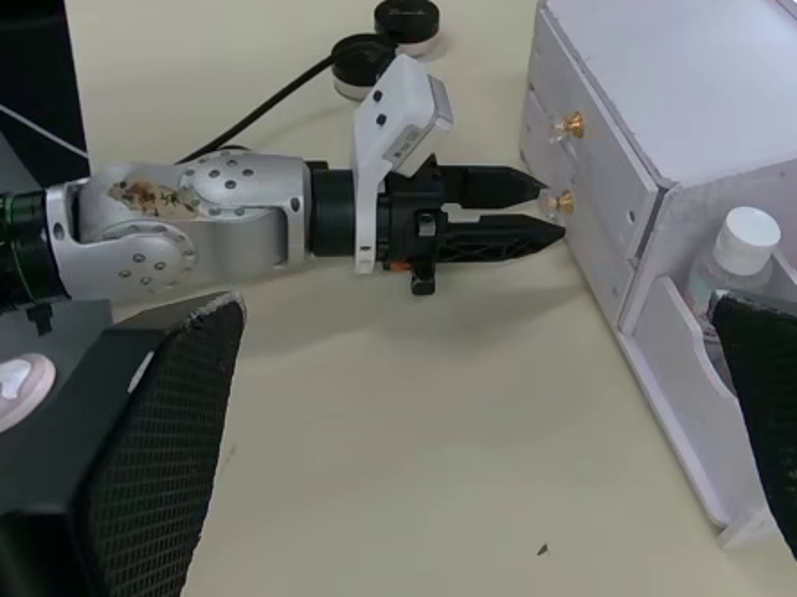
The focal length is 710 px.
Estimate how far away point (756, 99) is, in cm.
32.6
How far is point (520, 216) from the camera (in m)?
0.382
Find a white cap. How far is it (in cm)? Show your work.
Location: (751, 234)
Opposite edges: (732, 271), (762, 210)
Apparent size = √((762 - 732)² + (271 - 210)²) = 68 px
Physical size ≈ 2.8 cm
Distance = focal length × physical size / apparent size = 710 × 2.8 / 68 = 29.2 cm
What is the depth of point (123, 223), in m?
0.320
